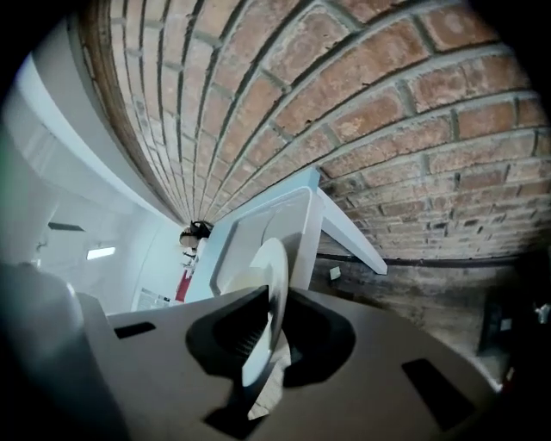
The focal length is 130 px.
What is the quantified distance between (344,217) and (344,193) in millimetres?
67

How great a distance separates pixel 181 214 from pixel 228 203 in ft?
5.73

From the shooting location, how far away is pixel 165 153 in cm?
36.6

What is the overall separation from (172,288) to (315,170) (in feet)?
15.01

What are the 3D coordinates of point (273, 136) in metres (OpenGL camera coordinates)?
(-0.004, 0.160, -0.217)

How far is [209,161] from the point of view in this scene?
350 millimetres

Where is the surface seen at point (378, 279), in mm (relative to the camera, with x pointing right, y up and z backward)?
(600, -333, -607)

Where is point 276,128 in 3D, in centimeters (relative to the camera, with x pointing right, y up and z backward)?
(0.2, 16.5, -20.0)

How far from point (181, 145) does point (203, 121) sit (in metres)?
0.16

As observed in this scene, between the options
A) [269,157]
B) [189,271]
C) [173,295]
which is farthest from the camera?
[173,295]

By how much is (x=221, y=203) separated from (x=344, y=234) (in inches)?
23.65

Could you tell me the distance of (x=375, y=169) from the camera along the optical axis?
19.5 centimetres

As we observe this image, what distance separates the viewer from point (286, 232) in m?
0.17

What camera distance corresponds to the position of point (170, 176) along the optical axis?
542 mm

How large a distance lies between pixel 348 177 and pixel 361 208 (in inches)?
4.83

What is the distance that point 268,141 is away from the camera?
9.15 inches

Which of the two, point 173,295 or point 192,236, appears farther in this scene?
point 173,295

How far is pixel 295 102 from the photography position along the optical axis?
0.487ft

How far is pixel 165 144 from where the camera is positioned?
1.033ft

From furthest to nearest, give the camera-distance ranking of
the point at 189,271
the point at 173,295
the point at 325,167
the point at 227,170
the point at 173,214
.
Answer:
1. the point at 173,295
2. the point at 173,214
3. the point at 189,271
4. the point at 227,170
5. the point at 325,167

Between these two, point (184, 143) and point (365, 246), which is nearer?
point (184, 143)

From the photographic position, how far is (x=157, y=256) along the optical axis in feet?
9.34

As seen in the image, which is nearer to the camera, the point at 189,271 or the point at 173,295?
the point at 189,271
